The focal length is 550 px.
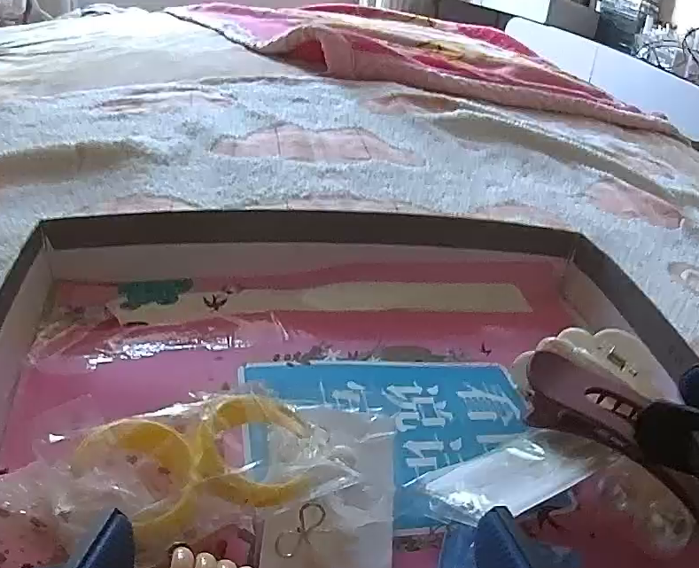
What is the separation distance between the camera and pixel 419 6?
2629 mm

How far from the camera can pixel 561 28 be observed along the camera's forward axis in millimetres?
2022

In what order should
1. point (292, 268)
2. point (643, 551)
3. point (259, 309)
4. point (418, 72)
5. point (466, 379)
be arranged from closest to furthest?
point (643, 551)
point (466, 379)
point (259, 309)
point (292, 268)
point (418, 72)

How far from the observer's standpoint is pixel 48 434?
0.561ft

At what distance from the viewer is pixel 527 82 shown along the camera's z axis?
2.640 feet

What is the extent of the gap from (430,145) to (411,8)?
249.4 centimetres

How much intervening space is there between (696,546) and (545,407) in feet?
0.313

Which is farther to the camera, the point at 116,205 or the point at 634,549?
the point at 116,205

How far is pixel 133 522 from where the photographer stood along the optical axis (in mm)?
114

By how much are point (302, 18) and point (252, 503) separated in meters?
1.229

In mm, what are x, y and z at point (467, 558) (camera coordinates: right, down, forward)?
(34, 73, 133)

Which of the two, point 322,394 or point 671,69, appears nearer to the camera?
point 322,394

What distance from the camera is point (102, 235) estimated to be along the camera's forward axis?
0.247 m

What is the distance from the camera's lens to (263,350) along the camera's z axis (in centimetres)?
22.8

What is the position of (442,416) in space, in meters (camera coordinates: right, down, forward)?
(0.037, 0.051, 0.209)

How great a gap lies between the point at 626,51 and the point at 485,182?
2.037 meters

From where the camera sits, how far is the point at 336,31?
2.229ft

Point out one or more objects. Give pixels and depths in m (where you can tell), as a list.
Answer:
- clear bag [186, 462]
- blue printed card [457, 418]: 0.209 m
- shallow box [304, 227]: 0.275 m
- metal earring [313, 515]: 0.145 m
